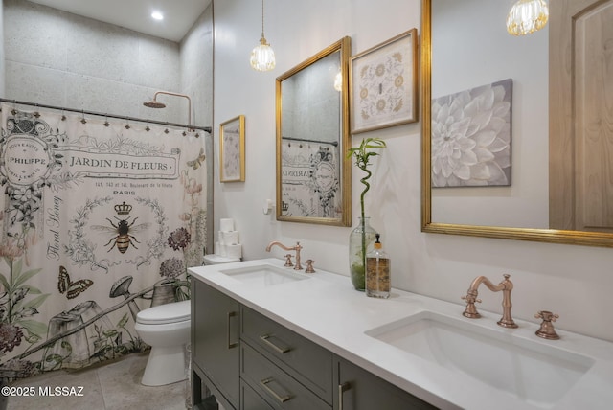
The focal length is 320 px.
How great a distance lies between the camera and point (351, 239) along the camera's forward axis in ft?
4.38

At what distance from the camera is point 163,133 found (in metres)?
2.57

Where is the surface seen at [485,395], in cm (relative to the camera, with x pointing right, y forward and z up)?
(32, 58, -34)

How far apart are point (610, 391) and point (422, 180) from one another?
2.47ft

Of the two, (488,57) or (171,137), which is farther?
(171,137)

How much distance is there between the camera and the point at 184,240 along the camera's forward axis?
2672mm

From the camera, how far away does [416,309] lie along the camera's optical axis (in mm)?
1048

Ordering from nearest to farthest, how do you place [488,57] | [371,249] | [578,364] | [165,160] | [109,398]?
[578,364] → [488,57] → [371,249] → [109,398] → [165,160]

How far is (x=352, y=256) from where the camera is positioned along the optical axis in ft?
4.32

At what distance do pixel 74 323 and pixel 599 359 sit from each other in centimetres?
279

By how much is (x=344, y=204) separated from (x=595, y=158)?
92cm

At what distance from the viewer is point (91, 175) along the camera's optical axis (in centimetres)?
229

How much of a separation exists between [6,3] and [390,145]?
3445 millimetres

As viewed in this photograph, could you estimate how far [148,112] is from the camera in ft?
10.9

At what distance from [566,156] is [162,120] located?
11.4ft

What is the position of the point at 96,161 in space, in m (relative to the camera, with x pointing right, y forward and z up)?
(-1.52, 2.31, 0.31)

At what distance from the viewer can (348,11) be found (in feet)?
5.01

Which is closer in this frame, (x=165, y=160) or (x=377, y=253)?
(x=377, y=253)

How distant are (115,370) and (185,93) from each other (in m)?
2.63

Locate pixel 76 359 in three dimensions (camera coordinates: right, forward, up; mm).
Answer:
(-1605, 2232, -1078)

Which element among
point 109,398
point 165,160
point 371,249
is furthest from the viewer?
point 165,160

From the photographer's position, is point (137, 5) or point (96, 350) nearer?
point (96, 350)

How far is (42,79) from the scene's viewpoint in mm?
2785
